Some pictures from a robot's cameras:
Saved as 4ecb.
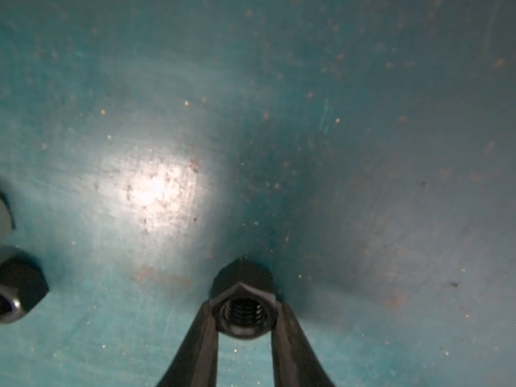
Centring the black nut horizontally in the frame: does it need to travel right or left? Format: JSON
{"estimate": "right"}
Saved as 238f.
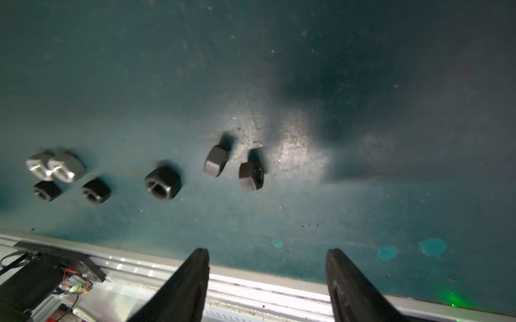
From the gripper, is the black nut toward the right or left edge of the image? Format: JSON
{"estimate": "left"}
